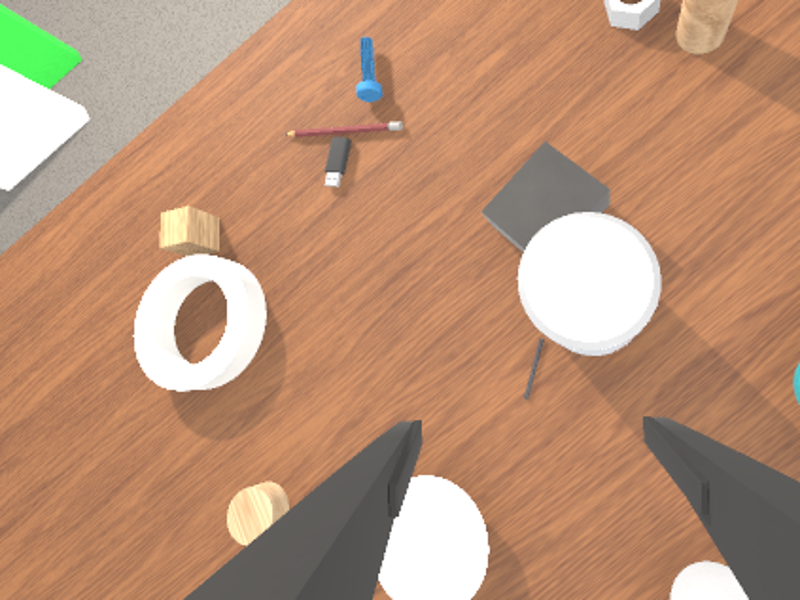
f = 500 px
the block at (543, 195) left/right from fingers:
Right by 2.6 centimetres.
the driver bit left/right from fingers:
Right by 2.0 centimetres.
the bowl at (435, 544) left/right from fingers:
Left by 5.0 centimetres.
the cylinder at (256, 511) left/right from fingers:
Left by 18.4 centimetres.
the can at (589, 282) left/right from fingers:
Right by 4.0 centimetres.
